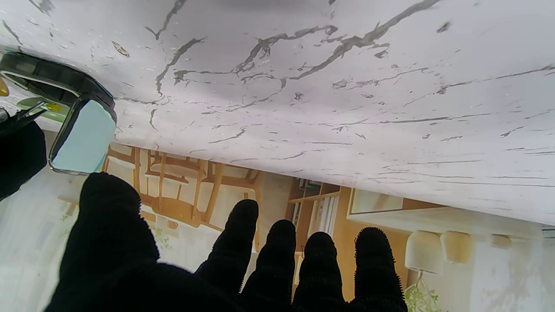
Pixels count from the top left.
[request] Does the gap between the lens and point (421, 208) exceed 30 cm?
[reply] yes
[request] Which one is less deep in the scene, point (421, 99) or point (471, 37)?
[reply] point (471, 37)
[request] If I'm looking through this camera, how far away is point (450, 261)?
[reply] 43.8 cm
